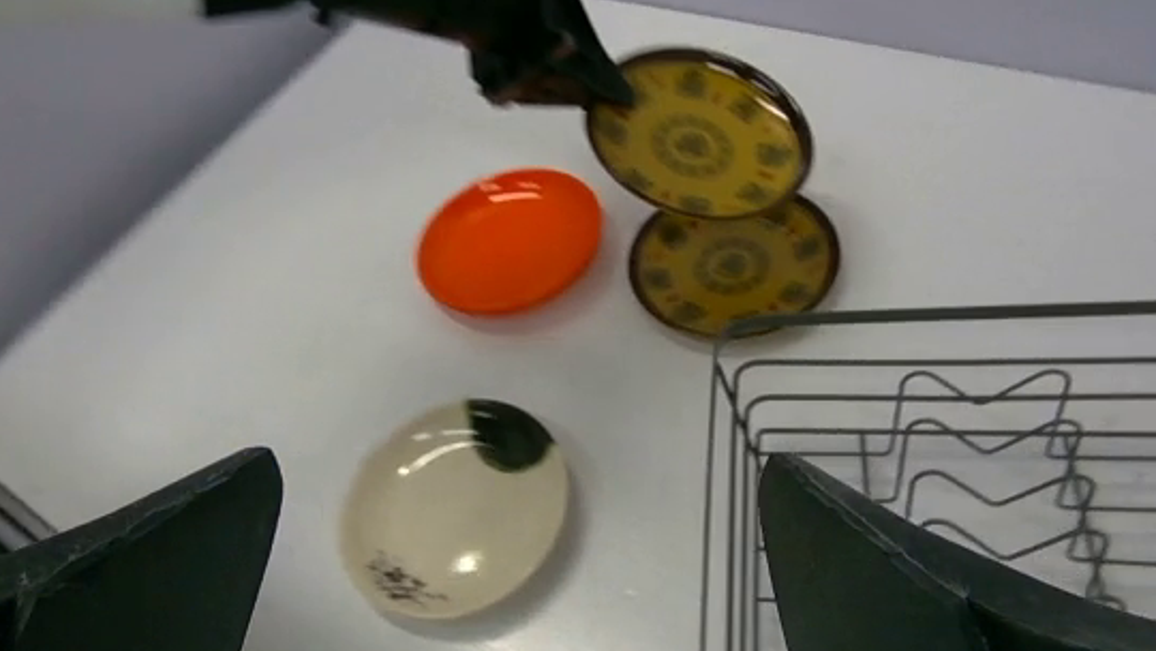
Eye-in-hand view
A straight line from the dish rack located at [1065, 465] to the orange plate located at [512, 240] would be 41.3 cm long.
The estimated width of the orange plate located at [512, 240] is 14.9 cm.
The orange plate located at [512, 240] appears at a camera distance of 67.7 cm.
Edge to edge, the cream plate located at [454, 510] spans 15.2 cm.
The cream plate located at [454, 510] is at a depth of 54.6 cm.
